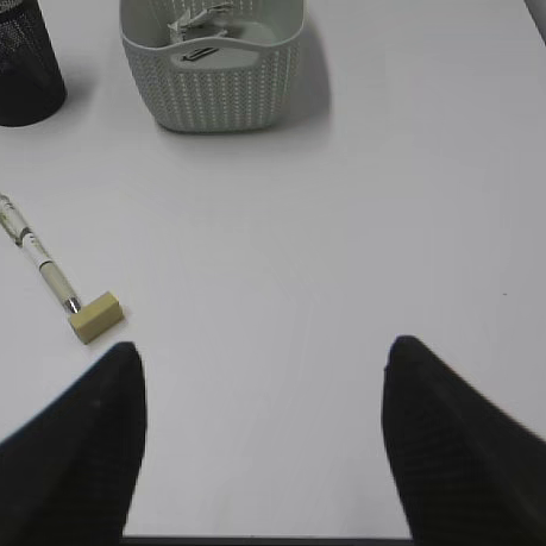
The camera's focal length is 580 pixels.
1. What's the grasp width for the eraser? [mm] Reply in plain English.
Just about 32mm.
2. Depth reading at the eraser? [mm] Reply in plain English.
The depth is 370mm.
